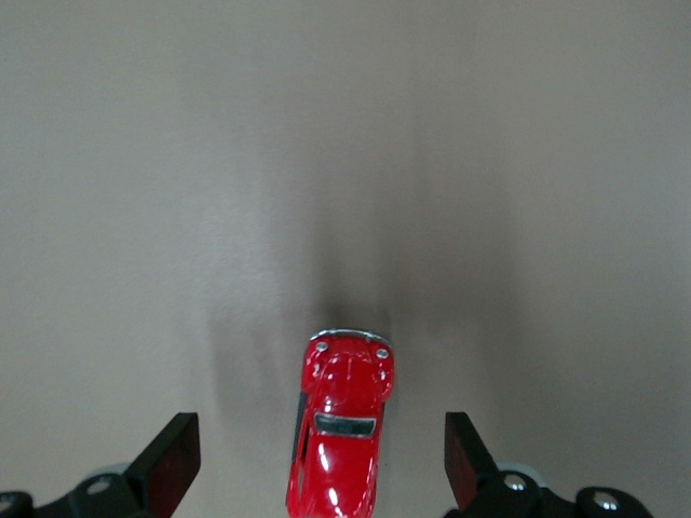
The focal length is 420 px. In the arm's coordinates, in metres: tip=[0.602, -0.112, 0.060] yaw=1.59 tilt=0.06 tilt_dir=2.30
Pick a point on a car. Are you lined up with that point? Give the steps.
Car: pixel (347, 383)
Spot straight below the gripper: (323, 399)
Gap right in the image ≈ 0.011 m
Gap up in the image ≈ 0.007 m
Image right, in the arm's axes = (cos(yaw), sin(yaw)) = (cos(1.59), sin(1.59)) = (-0.019, 1.000)
Image up, in the arm's axes = (-sin(yaw), cos(yaw)) = (-1.000, -0.019)
Move = gap right * image right + gap up * image up = 0.011 * (-0.019, 1.000) + 0.007 * (-1.000, -0.019) = (-0.007, 0.011) m
Goal = tip + move = (0.602, -0.112) + (-0.007, 0.011) = (0.595, -0.101) m
Length of the move = sqrt((-0.007)^2 + 0.011^2) = 0.013 m
Lined up (within 0.02 m)? 0.013 < 0.02, so yes
